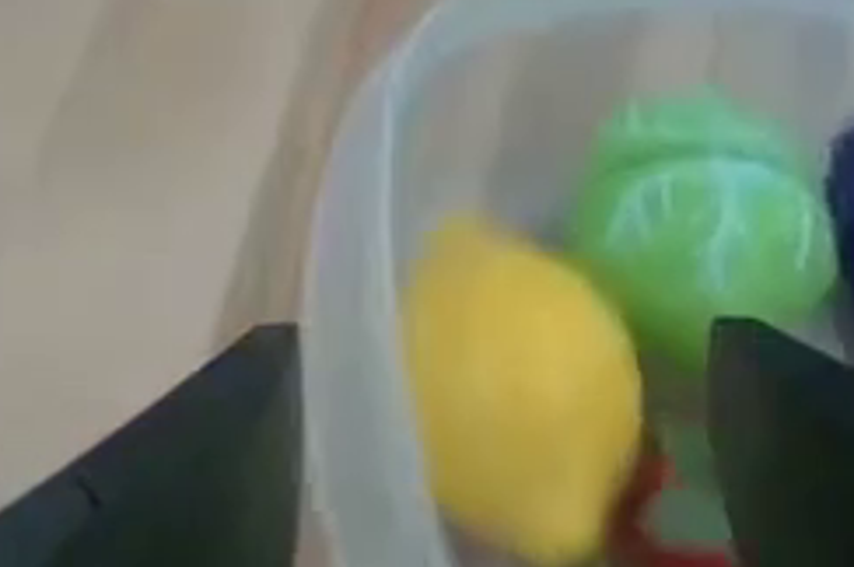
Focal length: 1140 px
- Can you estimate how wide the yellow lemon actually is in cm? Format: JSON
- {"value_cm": 3.8}
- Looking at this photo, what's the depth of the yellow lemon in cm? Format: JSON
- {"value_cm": 17.6}
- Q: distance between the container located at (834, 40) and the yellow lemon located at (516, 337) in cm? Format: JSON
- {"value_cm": 15.3}
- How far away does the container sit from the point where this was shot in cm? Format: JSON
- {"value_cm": 28.5}
